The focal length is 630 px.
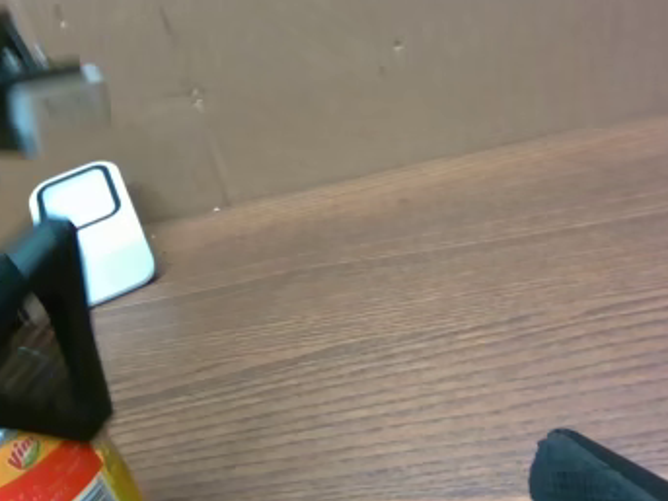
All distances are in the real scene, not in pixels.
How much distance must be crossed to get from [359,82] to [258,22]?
10.7 cm

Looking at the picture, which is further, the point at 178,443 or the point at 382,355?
the point at 382,355

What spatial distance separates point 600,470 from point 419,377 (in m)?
0.289

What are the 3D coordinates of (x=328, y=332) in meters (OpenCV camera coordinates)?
(-0.006, 0.054, 0.425)

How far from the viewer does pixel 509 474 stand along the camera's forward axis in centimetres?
30.6

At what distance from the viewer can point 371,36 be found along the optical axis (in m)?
0.564

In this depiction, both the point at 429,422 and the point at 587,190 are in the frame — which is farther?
the point at 587,190

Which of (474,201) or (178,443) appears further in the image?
(474,201)

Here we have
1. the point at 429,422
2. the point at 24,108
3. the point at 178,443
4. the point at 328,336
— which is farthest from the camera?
the point at 328,336

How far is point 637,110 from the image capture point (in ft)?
1.950

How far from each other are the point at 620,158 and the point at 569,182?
0.049 metres

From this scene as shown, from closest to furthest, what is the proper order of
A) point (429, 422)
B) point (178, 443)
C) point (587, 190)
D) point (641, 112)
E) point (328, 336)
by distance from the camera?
1. point (429, 422)
2. point (178, 443)
3. point (328, 336)
4. point (587, 190)
5. point (641, 112)

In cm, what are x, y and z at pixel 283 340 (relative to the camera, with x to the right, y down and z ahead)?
(-3.6, 6.0, 43.0)

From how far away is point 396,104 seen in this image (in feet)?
1.950

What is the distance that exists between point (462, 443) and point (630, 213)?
0.761 ft

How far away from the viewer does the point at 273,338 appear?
0.434m

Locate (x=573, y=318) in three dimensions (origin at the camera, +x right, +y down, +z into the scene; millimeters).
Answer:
(134, 38, 388)

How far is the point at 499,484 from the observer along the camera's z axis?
0.302 m

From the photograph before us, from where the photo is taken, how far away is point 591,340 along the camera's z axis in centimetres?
36.9

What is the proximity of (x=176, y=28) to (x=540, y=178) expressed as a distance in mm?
342

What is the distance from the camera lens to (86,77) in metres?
0.221

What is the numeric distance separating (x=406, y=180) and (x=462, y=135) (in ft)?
0.224

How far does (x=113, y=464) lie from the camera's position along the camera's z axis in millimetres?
264
